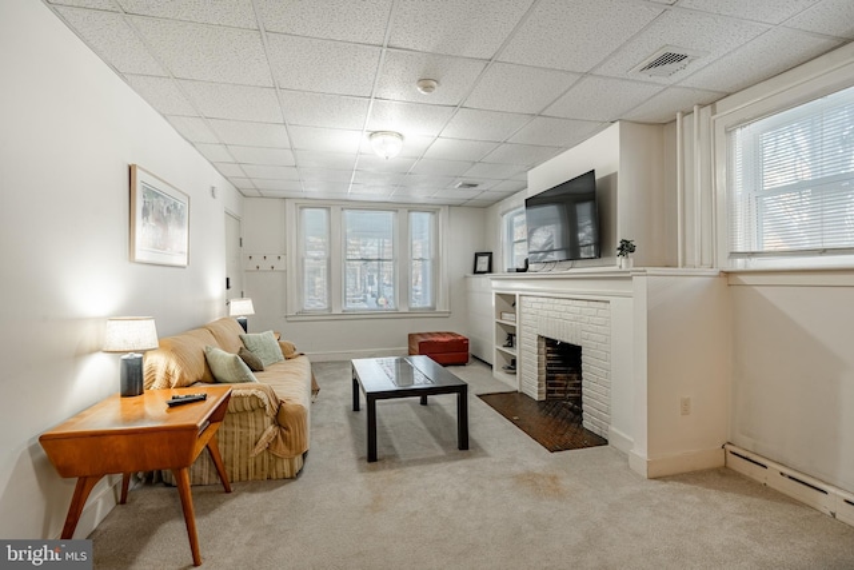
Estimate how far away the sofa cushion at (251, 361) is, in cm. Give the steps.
Endpoints: (241, 347), (262, 371)
Physical span: about 28.8 cm
Span in the image = sqrt((262 - 241)^2 + (371 - 347)^2) = 32 px
Focal length: about 400 px
Distance from the camera = focal length * physical span / span in the image = 400 * 28.8 / 32 = 360.0 cm
